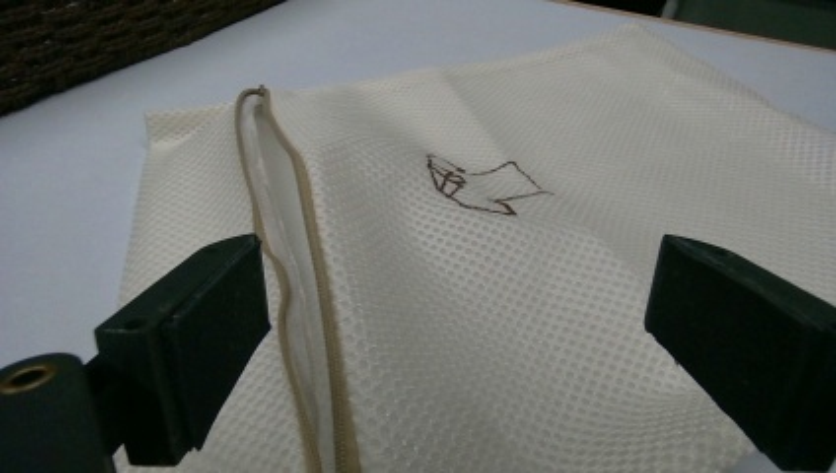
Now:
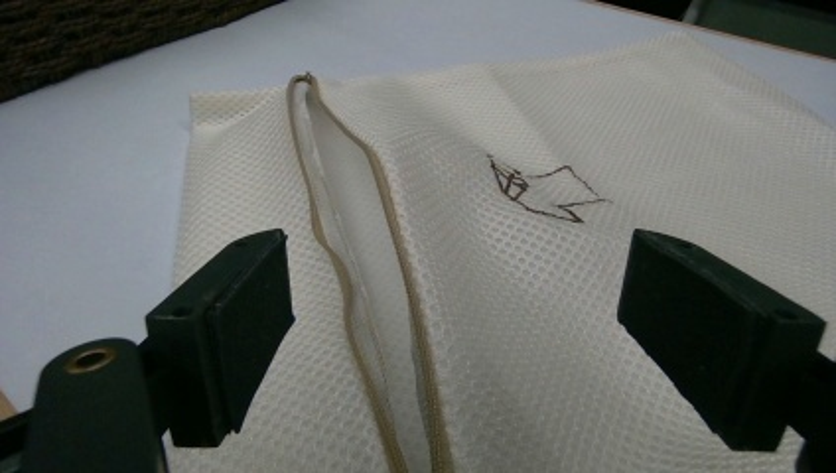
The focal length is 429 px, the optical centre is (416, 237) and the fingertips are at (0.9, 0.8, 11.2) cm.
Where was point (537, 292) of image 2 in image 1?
[467, 285]
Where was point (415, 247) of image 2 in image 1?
[331, 247]
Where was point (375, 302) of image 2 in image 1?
[308, 303]
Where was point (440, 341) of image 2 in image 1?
[350, 335]
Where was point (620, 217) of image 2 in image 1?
[557, 208]
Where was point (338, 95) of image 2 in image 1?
[286, 105]
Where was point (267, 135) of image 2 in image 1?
[216, 148]
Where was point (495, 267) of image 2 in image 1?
[425, 262]
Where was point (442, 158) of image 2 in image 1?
[374, 160]
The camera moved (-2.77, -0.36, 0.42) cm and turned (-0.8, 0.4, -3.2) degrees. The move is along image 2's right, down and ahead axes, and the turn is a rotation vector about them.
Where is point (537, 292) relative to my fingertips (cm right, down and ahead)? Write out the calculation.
Match in image 1: (467, 285)
Lens distortion: small
Without the rotation = (467, 285) rotated by (0.8, -0.4, 3.2) degrees = (461, 282)
Parallax in x = 461 - 537 = -76 px
Pixels from centre = 461 - 416 = 45 px
Depth = (focal length · move right - pixels from centre · move ahead) / parallax = (429 · (-2.77) - 45 · 0.42) / (-76) = (-1188.33 - 18.9) / (-76) = -1207.23 / (-76) = 15.9 cm
Right of the camera = (x - centre x) · depth / focal length = (537 - 416) · 15.9 / 429 = 4.5 cm
Down from the camera = (y - centre y) · depth / focal length = (292 - 237) · 15.9 / 429 = 2.0 cm
Offset = (right, down, depth) - fingertips = (4.5, 2.0, 15.9) - (0.9, 0.8, 11.2) = (3.6, 1.2, 4.7) cm
If I closed now, would that point be between the fingertips? no
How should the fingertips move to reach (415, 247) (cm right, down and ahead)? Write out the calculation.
Match in image 1: (331, 247)
Lens distortion: small
Without the rotation = (331, 247) rotated by (0.8, -0.4, 3.2) degrees = (328, 236)
Parallax in x = 328 - 415 = -87 px
Pixels from centre = 328 - 416 = -88 px
Depth = (focal length · move right - pixels from centre · move ahead) / parallax = (429 · (-2.77) - (-88) · 0.42) / (-87) = (-1188.33 - (-36.96)) / (-87) = -1151.37 / (-87) = 13.2 cm
Right of the camera = (x - centre x) · depth / focal length = (415 - 416) · 13.2 / 429 = 0.0 cm
Down from the camera = (y - centre y) · depth / focal length = (247 - 237) · 13.2 / 429 = 0.3 cm
Offset = (right, down, depth) - fingertips = (0.0, 0.3, 13.2) - (0.9, 0.8, 11.2) = (-0.9, -0.5, 2.0) cm
If I closed now, would that point be between the fingertips? no
